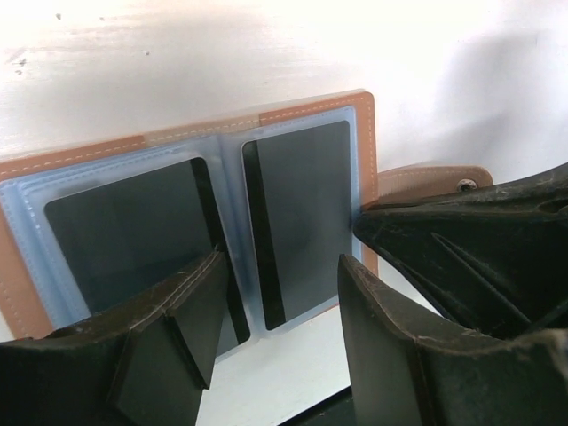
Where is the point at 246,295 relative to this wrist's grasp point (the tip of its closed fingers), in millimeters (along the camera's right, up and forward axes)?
(-15, -19, 25)

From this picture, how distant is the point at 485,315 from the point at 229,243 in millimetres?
110

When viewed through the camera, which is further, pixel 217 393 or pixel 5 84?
pixel 217 393

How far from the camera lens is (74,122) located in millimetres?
124

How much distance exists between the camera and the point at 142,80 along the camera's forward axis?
0.427ft

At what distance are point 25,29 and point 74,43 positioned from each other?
0.013 meters

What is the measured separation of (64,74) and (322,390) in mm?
198

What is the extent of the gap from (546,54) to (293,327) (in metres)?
0.219

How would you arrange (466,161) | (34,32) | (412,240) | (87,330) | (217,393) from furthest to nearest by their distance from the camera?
1. (466,161)
2. (217,393)
3. (412,240)
4. (34,32)
5. (87,330)

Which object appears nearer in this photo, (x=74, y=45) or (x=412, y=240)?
(x=74, y=45)

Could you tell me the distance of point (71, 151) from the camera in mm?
126

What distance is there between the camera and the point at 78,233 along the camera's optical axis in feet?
0.437

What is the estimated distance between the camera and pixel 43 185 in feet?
0.410

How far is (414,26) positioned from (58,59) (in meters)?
0.146

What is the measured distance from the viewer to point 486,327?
0.504 feet

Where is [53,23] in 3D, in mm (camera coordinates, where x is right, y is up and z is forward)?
(-68, 56, 115)

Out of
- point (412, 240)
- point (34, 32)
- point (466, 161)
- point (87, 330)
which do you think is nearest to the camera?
point (87, 330)

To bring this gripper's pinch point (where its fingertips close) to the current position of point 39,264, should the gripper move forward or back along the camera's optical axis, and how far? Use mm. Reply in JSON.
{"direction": "back", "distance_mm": 19}

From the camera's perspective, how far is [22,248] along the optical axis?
127 mm

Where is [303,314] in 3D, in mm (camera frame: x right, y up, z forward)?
(10, -51, 194)

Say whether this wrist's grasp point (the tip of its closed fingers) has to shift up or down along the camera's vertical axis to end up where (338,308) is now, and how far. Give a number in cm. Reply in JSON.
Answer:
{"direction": "down", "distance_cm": 3.3}

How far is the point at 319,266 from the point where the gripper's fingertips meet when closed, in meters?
0.043

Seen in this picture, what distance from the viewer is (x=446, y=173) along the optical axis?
0.669ft

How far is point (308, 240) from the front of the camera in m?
0.179

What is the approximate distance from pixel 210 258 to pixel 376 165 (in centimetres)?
9.8

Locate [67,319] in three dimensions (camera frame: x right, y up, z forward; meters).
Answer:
(-0.078, -0.039, 0.140)

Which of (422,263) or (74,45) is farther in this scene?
(422,263)
